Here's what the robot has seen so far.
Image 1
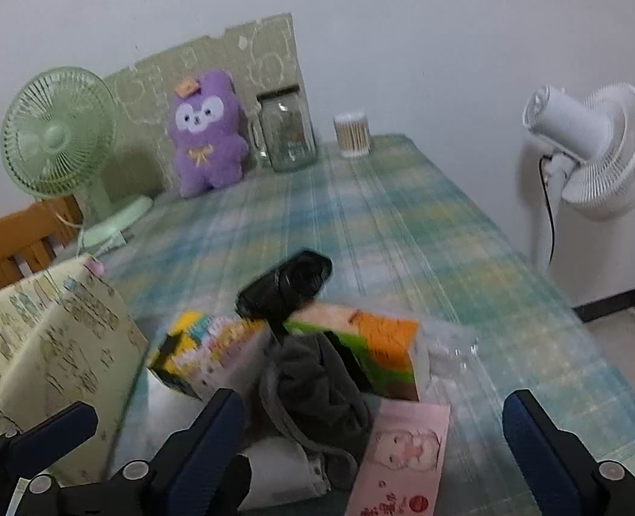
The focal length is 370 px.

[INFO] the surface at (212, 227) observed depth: 48.7 centimetres
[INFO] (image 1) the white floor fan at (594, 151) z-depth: 50.7 centimetres
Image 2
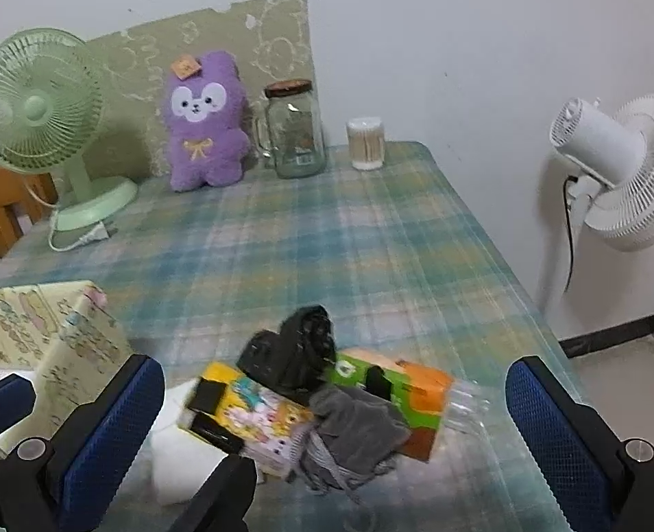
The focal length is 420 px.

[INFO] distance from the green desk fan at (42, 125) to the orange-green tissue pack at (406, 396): 56.7 centimetres
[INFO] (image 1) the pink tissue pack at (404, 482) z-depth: 14.7 centimetres
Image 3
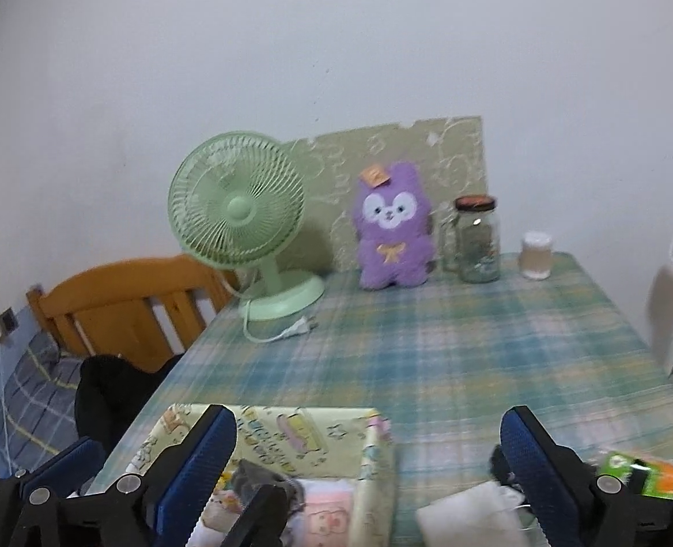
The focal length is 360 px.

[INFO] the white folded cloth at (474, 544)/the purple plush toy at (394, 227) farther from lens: the purple plush toy
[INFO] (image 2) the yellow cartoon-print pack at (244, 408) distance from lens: 23.7 centimetres
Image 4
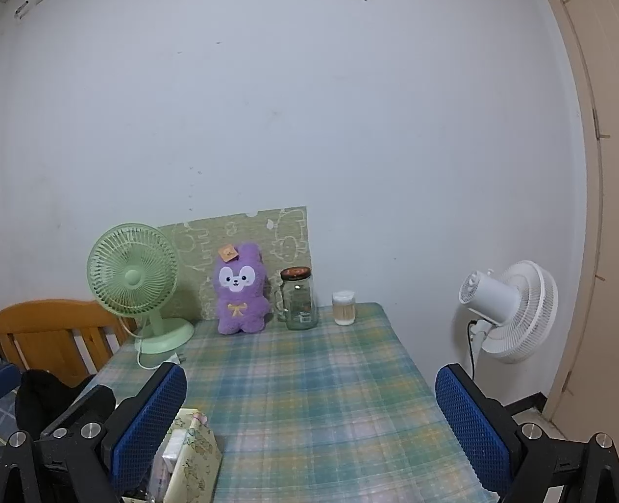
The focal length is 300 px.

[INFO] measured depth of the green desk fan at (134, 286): 56.5 centimetres
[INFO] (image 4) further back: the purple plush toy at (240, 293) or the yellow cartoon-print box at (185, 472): the purple plush toy
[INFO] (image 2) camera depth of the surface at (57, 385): 20.6 centimetres
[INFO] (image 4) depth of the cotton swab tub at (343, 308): 70.1 centimetres
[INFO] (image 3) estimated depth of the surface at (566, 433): 26.3 centimetres
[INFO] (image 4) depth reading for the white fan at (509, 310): 64.4 centimetres
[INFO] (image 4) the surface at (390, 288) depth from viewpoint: 83.1 centimetres
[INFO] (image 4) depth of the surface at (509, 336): 62.1 centimetres
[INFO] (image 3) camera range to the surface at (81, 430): 66.9 centimetres
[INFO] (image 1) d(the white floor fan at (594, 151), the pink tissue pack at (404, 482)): 64.9 centimetres
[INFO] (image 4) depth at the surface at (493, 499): 21.0 centimetres
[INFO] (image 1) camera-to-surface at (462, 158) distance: 72.7 centimetres
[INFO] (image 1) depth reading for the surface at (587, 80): 61.7 centimetres
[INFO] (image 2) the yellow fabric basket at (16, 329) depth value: 28.5 centimetres
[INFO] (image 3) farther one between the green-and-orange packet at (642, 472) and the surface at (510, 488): the surface at (510, 488)
